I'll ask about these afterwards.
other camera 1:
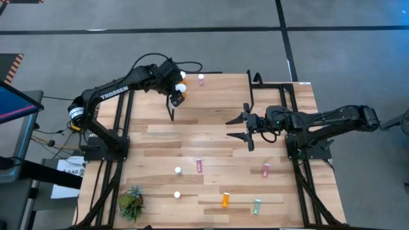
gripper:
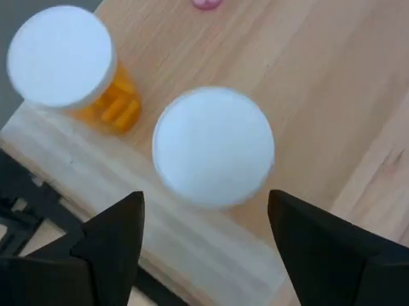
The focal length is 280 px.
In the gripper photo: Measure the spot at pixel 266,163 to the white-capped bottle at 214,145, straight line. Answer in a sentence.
It comes to 0.8 inches.
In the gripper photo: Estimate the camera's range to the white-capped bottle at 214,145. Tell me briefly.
Roughly 4.0 inches.
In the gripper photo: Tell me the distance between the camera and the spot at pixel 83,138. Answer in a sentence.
It's roughly 6.7 inches from the lens.
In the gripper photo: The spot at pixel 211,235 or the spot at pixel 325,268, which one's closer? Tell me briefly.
The spot at pixel 325,268, by the look of it.
